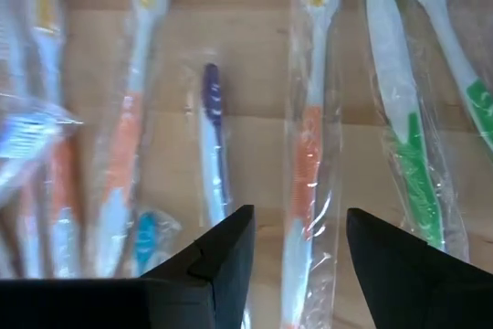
Q1. How much distance separates the camera from the wrapped orange-handled toothbrush located at (306, 174)?
A1. around 13.3 centimeters

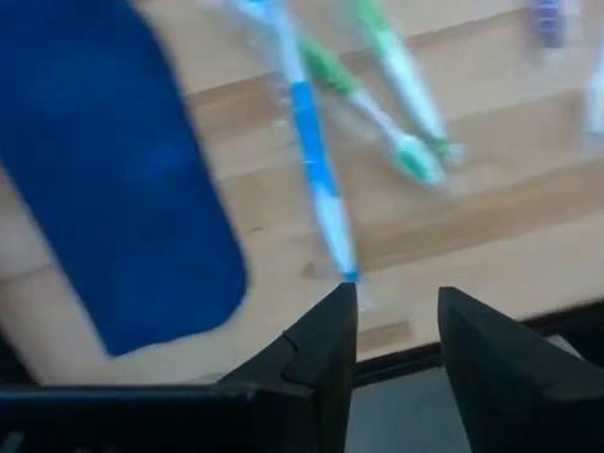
Q2. How much distance separates the camera from the blue toothbrush located at (313, 164)?
A2. around 22.2 centimeters

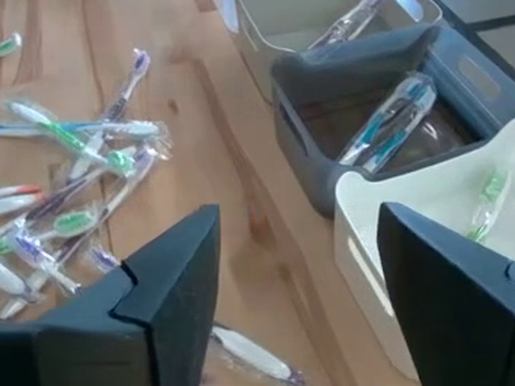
Q3. How much distance separates the camera from the grey bin located at (386, 128)?
A3. around 45.4 centimeters

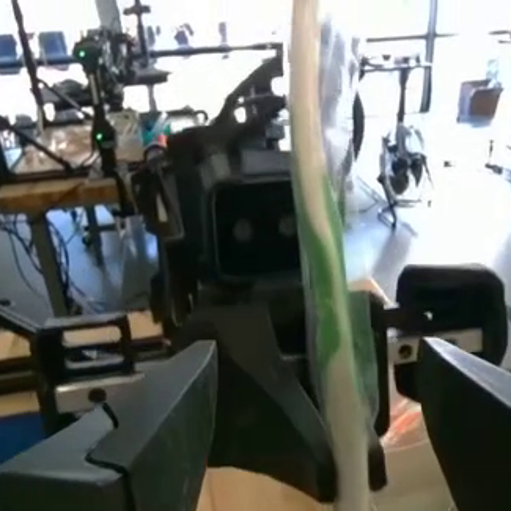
Q4. How much distance separates the camera from the toothbrush located at (323, 236)?
A4. around 12.4 centimeters

